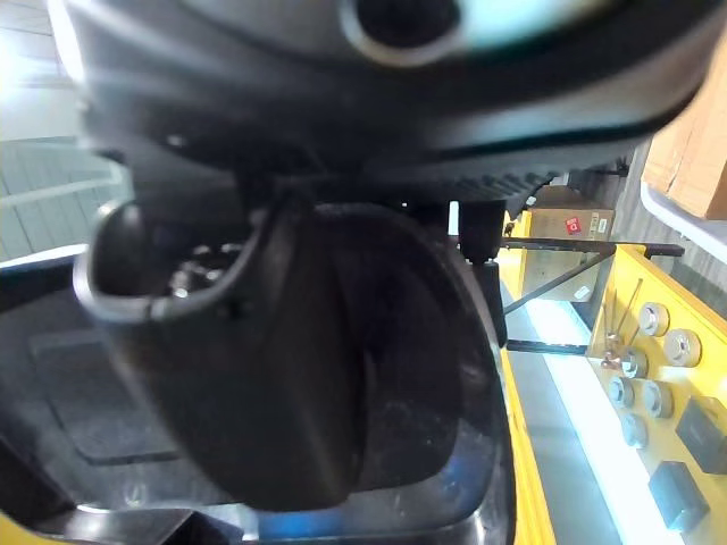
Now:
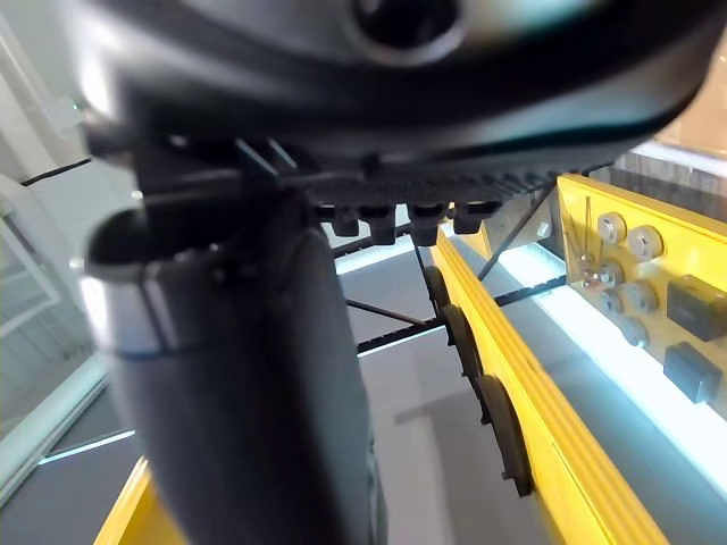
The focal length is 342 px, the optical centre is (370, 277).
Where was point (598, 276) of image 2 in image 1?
[620, 361]
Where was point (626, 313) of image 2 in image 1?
[634, 410]
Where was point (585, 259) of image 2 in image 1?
[614, 339]
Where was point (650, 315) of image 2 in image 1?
[658, 421]
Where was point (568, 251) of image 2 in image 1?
[599, 324]
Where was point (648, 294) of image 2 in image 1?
[664, 400]
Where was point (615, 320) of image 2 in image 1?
[619, 411]
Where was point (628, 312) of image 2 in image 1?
[637, 409]
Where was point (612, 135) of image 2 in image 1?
on the gripper
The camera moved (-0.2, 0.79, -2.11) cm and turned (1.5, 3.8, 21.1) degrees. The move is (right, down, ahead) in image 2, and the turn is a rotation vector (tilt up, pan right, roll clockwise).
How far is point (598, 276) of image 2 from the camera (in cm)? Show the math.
Match in image 1: (620, 361)
Lens distortion: small
With the camera's turn undone = (620, 361) rotated by (-1.5, -3.8, -21.1) degrees = (602, 278)
Parallax in x = 602 - 598 = 4 px, too small to triangulate
Depth by eye ≈ 96.9 cm
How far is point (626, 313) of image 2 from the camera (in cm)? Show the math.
Match in image 1: (634, 410)
Lens distortion: small
With the camera's turn undone = (634, 410) rotated by (-1.5, -3.8, -21.1) degrees = (631, 317)
Parallax in x = 631 - 626 = 5 px, too small to triangulate
Depth by eye ≈ 88.4 cm
